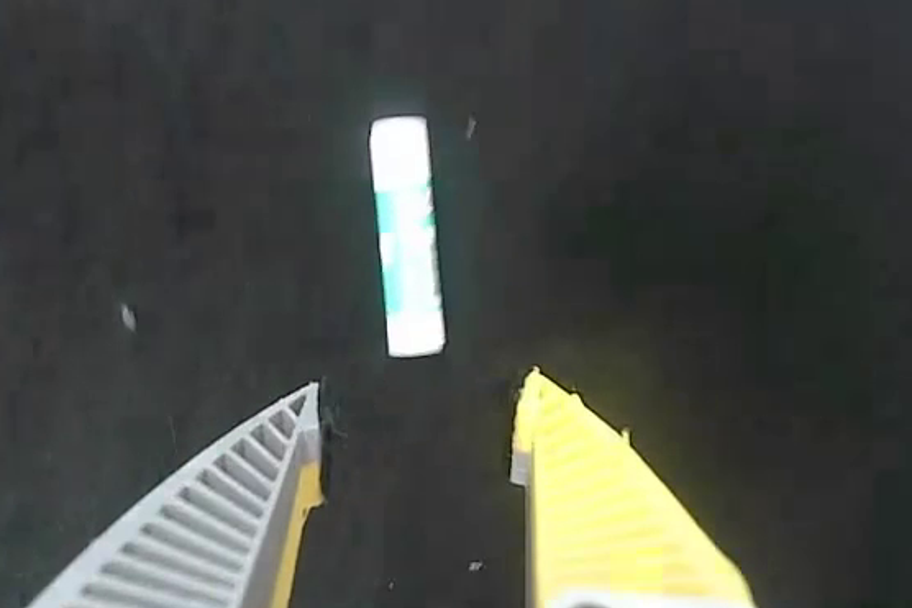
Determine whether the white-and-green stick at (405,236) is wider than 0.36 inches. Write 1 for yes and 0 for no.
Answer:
1
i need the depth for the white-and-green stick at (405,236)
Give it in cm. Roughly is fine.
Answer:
26 centimetres.
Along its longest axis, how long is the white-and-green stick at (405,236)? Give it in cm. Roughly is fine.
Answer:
9 centimetres.
